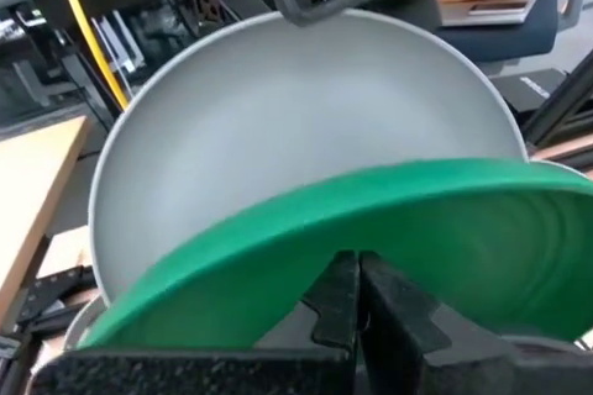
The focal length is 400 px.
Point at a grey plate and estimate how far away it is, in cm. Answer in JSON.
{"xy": [285, 105], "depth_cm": 21.7}
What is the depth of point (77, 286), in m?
0.438
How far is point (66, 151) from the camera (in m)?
0.769
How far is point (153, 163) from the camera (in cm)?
21.5
